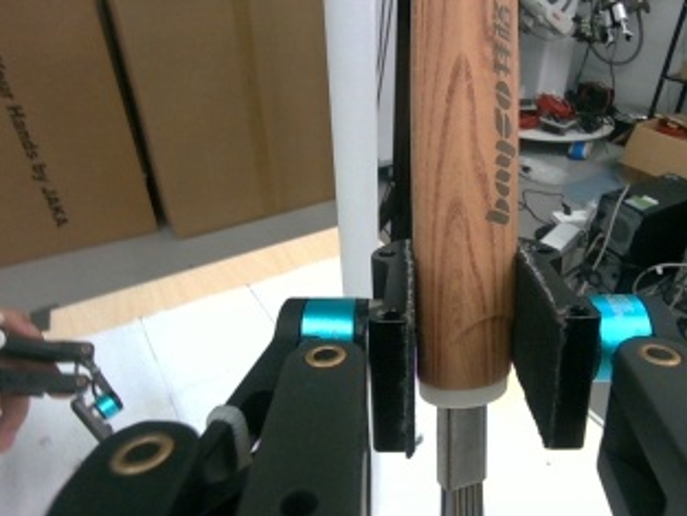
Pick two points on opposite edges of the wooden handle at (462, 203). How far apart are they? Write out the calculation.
Physical span ≈ 2.0 cm
Opposite edges: (413, 203), (514, 203)
Span in pixels = 514 - 413 = 101 px
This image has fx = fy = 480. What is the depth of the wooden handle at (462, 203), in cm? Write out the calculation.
Distance = focal length × physical span / span in pixels = 480 × 2.0 / 101 = 9.5 cm
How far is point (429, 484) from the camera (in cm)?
39.3
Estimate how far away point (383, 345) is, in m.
0.076
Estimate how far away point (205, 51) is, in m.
1.583
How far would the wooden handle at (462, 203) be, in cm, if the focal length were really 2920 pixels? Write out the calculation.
Distance = focal length × physical span / span in pixels = 2920 × 2.0 / 101 = 57.8 cm
